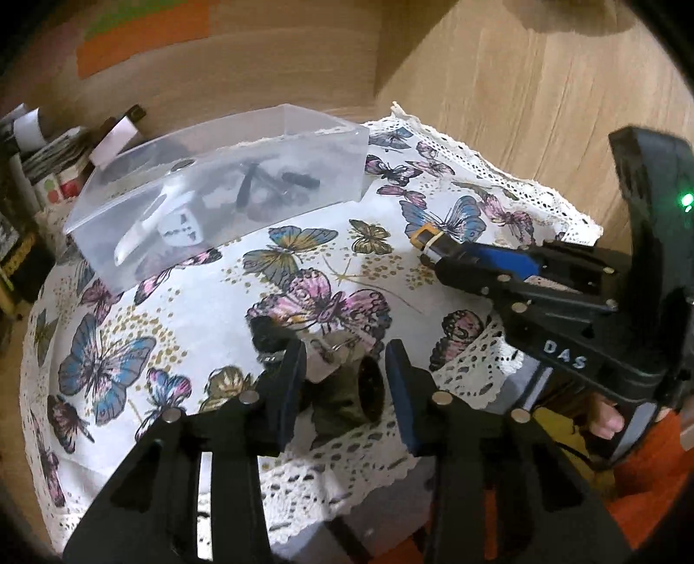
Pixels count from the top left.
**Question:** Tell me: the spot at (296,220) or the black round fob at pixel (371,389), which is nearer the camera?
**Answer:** the black round fob at pixel (371,389)

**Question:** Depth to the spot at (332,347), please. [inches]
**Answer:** 5.7 inches

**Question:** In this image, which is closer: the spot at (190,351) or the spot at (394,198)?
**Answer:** the spot at (190,351)

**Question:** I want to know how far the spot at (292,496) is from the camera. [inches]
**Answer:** 3.6 inches

